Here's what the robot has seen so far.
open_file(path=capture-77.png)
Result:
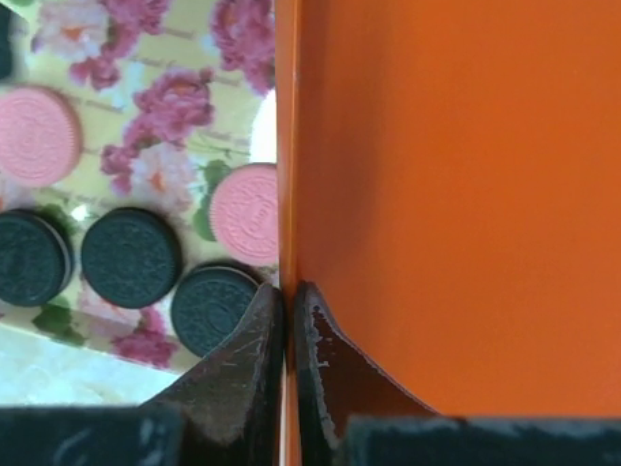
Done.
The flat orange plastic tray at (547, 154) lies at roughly 19.1 cm from the camera.
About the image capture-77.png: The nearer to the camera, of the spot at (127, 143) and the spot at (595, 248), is the spot at (595, 248).
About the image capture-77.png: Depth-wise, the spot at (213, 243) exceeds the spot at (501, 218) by 7.7 cm.
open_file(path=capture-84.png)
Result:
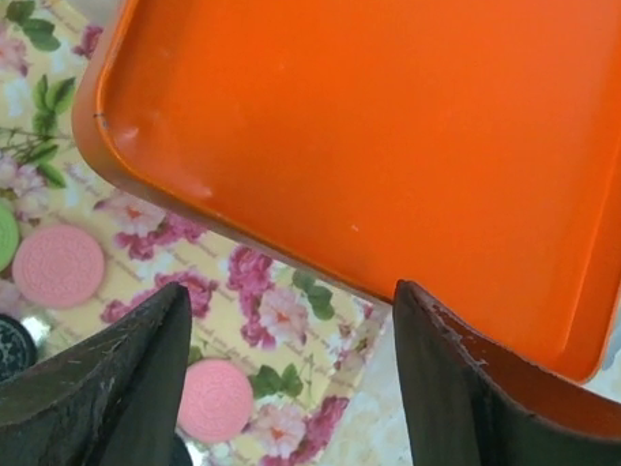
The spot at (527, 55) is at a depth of 22.2 cm.
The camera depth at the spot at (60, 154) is 32.5 cm.
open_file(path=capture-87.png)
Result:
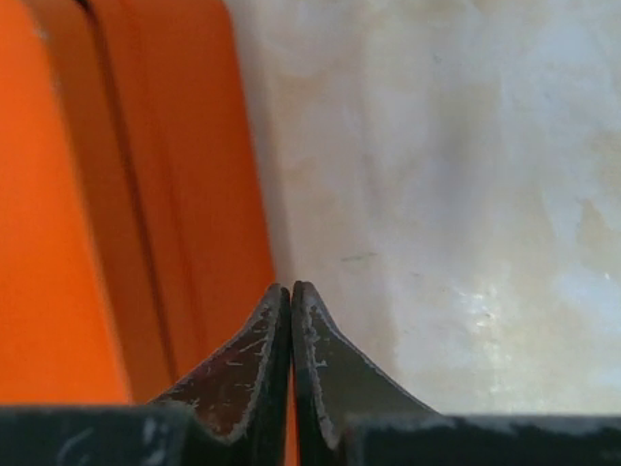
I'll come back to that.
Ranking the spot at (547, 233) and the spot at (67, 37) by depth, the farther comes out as the spot at (547, 233).
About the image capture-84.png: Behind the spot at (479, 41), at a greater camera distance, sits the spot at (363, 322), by 17.0 cm.
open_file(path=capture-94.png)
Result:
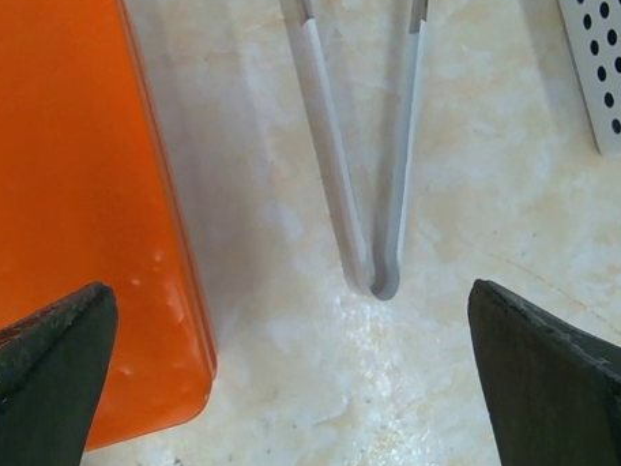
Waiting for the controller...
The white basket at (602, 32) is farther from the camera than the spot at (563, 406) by 20.8 cm.
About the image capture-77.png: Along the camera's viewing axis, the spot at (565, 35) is 18.3 cm out.
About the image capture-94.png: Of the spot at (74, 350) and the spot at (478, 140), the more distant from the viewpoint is the spot at (478, 140).
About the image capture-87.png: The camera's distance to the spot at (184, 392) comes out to 8.1 cm.
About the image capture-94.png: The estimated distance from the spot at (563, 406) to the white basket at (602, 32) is 27.2 cm.
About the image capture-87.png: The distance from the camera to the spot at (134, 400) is 15.5 cm.
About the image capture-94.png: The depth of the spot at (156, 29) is 30.5 cm.
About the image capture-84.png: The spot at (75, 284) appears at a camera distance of 30.5 cm.
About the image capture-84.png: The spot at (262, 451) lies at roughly 33.5 cm from the camera.
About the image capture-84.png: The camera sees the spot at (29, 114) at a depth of 32.3 cm.
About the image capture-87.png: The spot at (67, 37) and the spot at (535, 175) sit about 13.1 cm from each other.
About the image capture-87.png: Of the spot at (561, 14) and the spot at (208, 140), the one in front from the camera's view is the spot at (561, 14).
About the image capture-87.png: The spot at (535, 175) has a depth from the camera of 17.2 cm.
